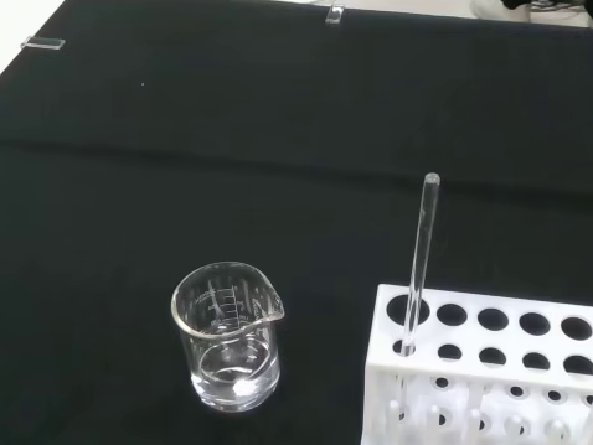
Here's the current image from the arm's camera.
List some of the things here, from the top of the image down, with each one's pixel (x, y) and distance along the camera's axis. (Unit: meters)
1. glass stirring rod: [432, 181]; 0.385 m
2. glass beaker: [225, 314]; 0.571 m

